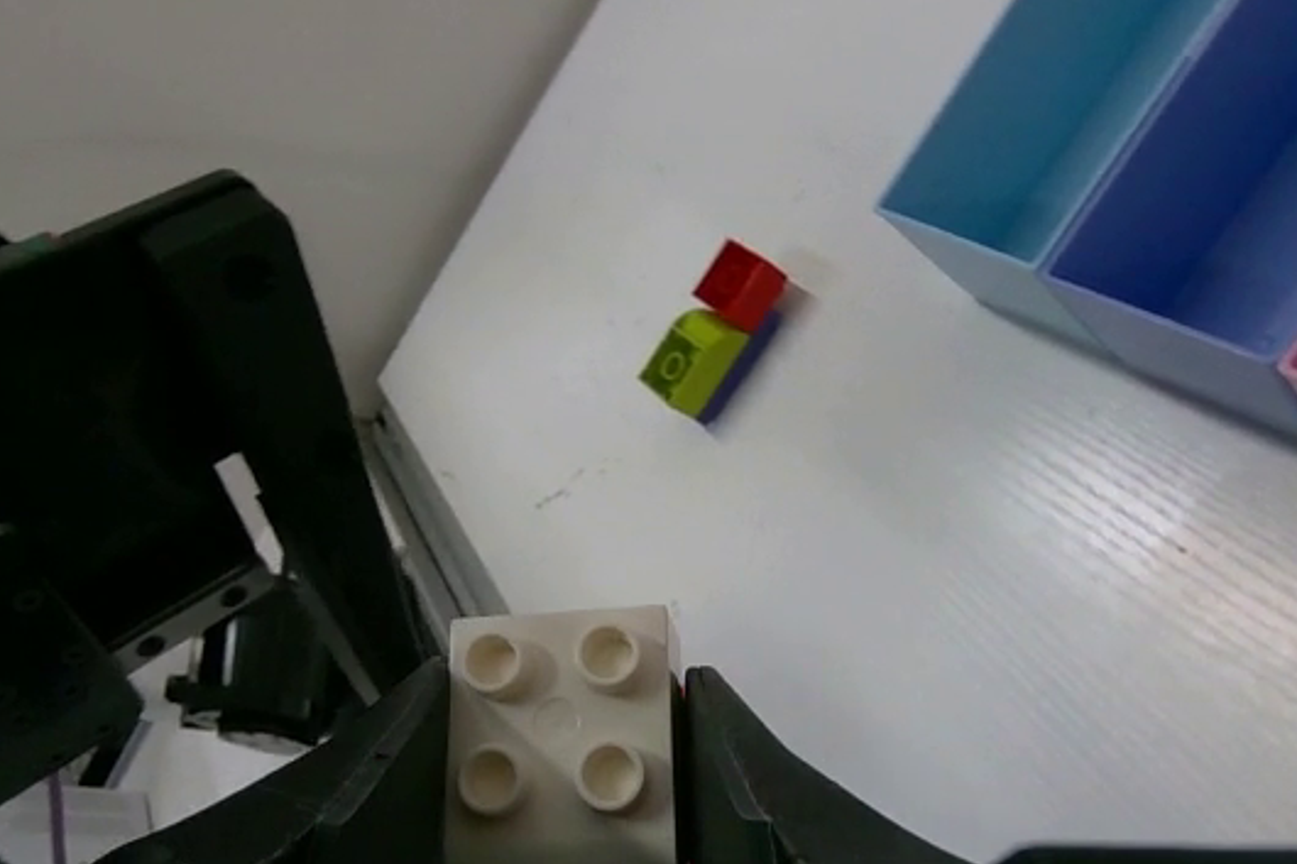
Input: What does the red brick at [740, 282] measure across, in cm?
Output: about 3.6 centimeters
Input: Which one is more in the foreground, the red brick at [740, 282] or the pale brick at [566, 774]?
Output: the pale brick
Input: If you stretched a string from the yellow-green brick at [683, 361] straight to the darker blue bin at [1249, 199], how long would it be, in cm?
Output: about 22.9 centimeters
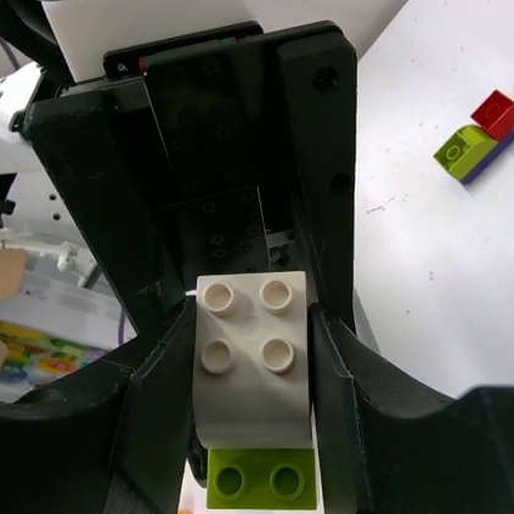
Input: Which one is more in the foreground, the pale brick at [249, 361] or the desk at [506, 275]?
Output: the pale brick
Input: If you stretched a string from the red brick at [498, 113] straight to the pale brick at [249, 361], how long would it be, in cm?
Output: about 38.1 centimeters
